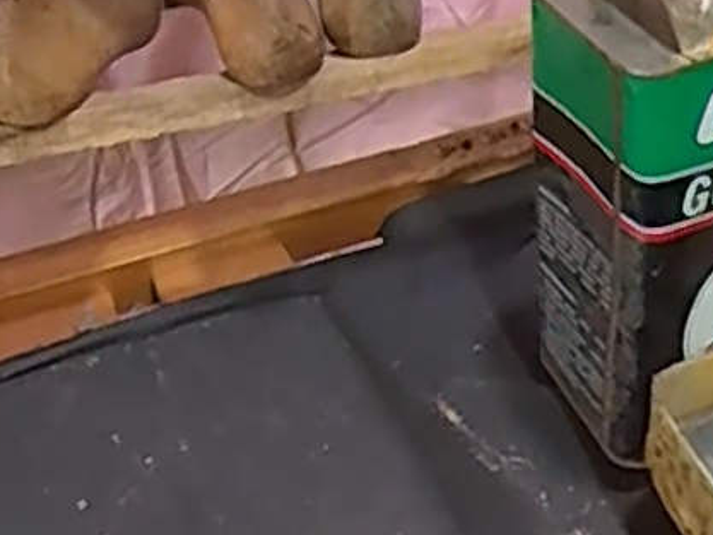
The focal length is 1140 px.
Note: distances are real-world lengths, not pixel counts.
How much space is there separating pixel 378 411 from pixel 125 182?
0.558 m

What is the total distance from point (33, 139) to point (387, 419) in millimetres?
242

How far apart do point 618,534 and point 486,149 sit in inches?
12.16

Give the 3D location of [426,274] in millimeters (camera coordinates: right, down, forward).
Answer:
(44, 4, 721)

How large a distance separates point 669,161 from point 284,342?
287 millimetres

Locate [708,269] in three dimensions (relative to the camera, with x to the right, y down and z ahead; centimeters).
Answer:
(15.9, 0.1, 51.7)

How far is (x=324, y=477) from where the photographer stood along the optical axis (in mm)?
598

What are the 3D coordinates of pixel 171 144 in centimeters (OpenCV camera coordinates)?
(-18.1, -12.1, 111.0)

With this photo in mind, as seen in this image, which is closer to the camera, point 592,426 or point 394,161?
point 592,426

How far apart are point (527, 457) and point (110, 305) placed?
0.918 ft

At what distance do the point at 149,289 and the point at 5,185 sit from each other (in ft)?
1.205

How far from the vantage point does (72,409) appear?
0.647 m

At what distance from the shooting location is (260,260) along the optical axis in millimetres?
772

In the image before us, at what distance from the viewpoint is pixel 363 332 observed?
27.60 inches

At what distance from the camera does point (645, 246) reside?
501mm

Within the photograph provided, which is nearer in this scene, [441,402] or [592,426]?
[592,426]

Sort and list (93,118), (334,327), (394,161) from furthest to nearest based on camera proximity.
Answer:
(394,161) → (334,327) → (93,118)

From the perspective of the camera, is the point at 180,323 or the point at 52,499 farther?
the point at 180,323

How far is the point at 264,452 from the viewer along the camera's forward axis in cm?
61.6

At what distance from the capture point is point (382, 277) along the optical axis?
0.721m

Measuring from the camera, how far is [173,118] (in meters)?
0.580

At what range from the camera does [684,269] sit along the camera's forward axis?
0.512m

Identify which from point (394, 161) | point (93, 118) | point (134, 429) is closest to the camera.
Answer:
point (93, 118)
